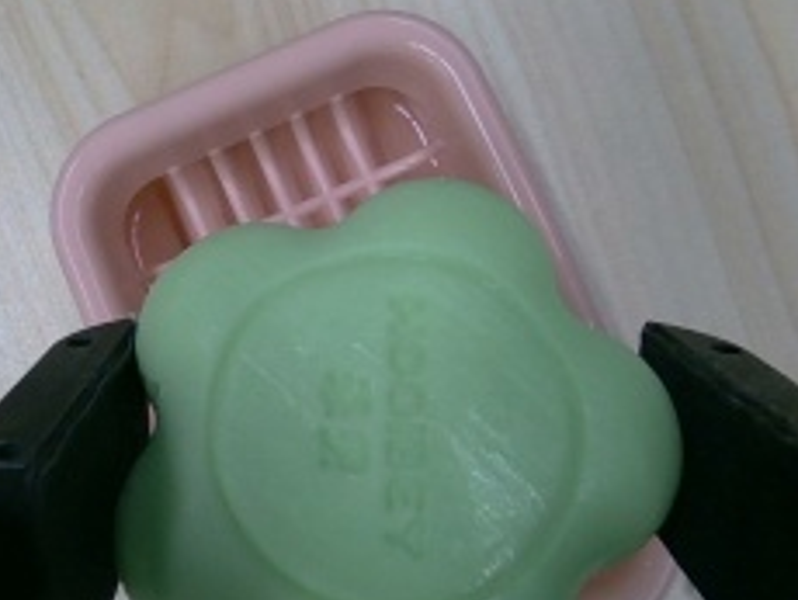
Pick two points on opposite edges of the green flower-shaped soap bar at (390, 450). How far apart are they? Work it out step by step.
Real size ≈ 5.2 cm
Endpoints: (157, 425), (674, 481)
Size in the image = sqrt((674 - 157)^2 + (481 - 425)^2) = 520 px
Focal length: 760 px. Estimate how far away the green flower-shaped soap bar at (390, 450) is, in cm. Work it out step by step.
Depth = focal length * real size / size in the image = 760 * 5.2 / 520 = 7.6 cm
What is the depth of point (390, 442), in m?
0.070
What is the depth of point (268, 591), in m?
0.072
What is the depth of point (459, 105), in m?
0.136
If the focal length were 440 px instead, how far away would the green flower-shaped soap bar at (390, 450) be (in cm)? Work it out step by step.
Depth = focal length * real size / size in the image = 440 * 5.2 / 520 = 4.4 cm
